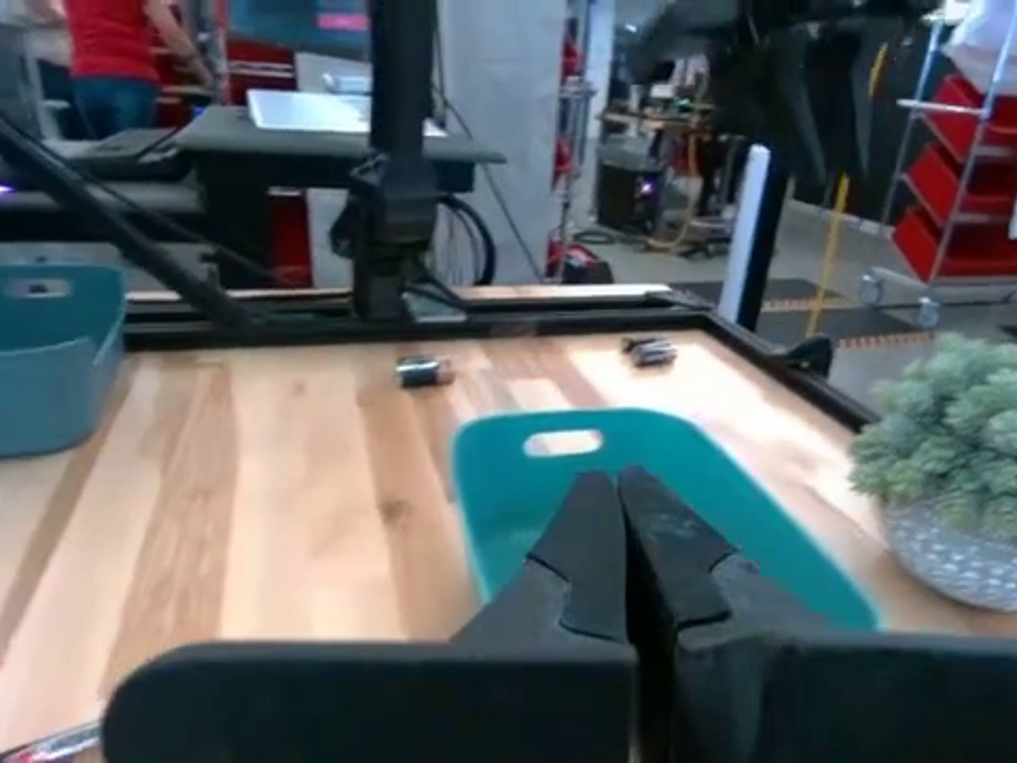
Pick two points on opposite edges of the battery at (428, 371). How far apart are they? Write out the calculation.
Real size ≈ 5.0 cm
Edge pixels: (397, 371), (454, 371)
Size in pixels = 454 - 397 = 57 px
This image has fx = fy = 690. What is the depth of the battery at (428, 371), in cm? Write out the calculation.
Depth = focal length · real size / size in pixels = 690 · 5.0 / 57 = 60.5 cm
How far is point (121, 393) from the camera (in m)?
0.550
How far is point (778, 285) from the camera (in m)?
3.931
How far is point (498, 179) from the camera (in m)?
2.353
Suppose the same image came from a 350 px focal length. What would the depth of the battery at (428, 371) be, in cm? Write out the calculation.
Depth = focal length · real size / size in pixels = 350 · 5.0 / 57 = 30.7 cm
